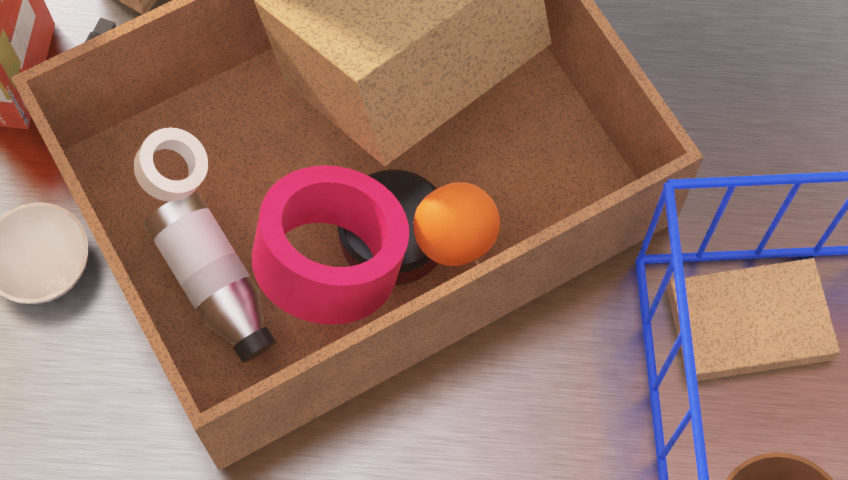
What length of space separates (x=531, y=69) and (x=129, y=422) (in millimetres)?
424

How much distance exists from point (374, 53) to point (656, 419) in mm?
339

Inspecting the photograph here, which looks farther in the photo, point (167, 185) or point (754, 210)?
point (754, 210)

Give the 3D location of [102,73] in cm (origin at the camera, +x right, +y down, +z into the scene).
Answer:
(-24.2, -12.5, 109.6)

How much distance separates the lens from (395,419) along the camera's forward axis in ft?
3.55

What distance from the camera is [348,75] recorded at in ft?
3.29

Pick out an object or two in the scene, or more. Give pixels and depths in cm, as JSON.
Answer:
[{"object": "bowl", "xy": [40, 252], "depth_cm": 112.8}]

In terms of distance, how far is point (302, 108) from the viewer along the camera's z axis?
1.18 meters

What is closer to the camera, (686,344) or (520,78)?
(686,344)

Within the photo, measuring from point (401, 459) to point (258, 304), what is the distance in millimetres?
156

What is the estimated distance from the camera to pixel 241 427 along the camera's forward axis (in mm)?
1006

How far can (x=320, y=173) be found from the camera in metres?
1.06

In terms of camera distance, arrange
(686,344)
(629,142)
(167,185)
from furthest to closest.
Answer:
(629,142)
(167,185)
(686,344)

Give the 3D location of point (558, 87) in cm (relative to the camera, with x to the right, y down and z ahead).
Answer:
(10.9, -12.4, 118.2)

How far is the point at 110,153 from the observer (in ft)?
3.81

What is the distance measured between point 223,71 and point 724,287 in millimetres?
435

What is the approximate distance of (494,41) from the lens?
1.06 metres

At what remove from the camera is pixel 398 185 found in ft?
3.65
